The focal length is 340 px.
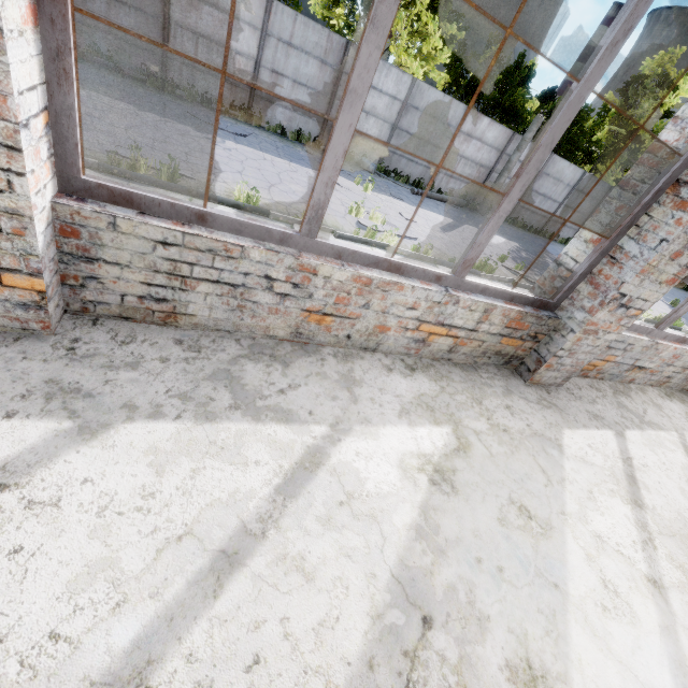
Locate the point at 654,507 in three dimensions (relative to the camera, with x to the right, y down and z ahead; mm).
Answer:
(2546, 1346, 2824)

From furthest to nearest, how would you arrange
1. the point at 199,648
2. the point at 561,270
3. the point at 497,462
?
the point at 561,270
the point at 497,462
the point at 199,648

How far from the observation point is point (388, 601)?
156 cm

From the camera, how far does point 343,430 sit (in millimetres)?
2195

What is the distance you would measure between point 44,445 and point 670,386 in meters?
7.14

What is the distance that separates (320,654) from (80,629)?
847 millimetres

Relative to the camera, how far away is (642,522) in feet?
8.62

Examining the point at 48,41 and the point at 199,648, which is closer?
the point at 199,648

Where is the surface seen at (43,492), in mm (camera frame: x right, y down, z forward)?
(-1203, 596, 1377)

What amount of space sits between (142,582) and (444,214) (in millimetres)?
15528

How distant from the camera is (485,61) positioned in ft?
63.9

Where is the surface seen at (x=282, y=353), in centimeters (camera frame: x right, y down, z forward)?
(-45, 7, 252)

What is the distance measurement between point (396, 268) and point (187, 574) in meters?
2.15

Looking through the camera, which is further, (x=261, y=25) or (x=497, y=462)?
(x=261, y=25)

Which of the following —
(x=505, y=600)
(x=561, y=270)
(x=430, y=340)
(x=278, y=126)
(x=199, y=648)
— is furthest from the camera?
(x=278, y=126)

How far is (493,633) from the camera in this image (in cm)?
163

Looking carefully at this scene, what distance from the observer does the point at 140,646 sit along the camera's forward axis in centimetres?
117

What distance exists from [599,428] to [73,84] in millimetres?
4663

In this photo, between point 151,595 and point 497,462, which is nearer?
point 151,595

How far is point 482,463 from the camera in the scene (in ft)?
8.03

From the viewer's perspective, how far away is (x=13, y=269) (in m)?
1.63

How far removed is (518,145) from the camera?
1636 cm

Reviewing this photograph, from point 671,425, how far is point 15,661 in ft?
19.3
